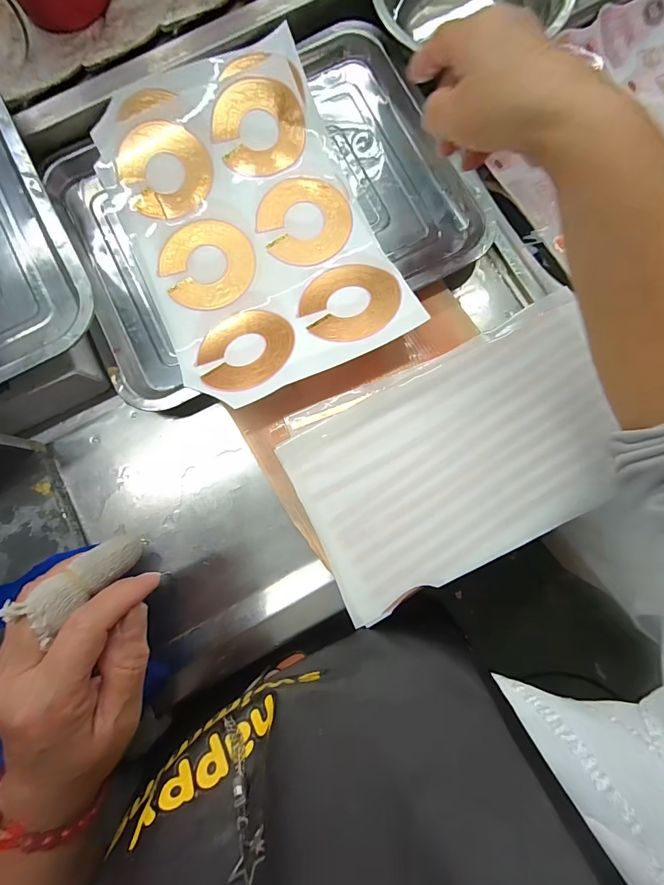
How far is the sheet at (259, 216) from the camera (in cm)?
33.3
